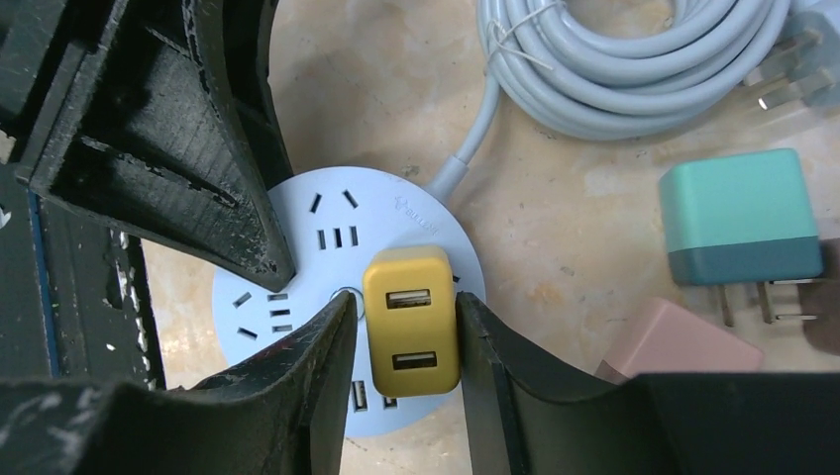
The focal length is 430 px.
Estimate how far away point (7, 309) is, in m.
0.259
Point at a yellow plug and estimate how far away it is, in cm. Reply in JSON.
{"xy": [406, 281], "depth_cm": 12.7}
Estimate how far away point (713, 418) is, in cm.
3.2
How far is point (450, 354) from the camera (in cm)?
12.8
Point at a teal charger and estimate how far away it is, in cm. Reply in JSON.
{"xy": [739, 223], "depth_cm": 14.7}
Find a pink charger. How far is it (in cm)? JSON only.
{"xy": [669, 341], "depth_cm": 15.0}
